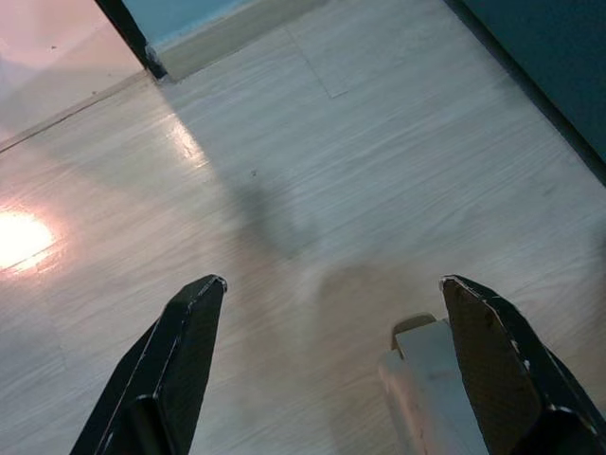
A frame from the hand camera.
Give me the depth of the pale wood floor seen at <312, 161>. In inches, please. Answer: 22.2 in
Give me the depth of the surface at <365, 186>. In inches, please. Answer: 21.4 in
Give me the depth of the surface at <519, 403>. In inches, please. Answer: 2.8 in
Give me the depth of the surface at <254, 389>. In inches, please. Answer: 18.5 in
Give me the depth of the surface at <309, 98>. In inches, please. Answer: 23.6 in
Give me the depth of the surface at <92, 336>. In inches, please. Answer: 20.4 in
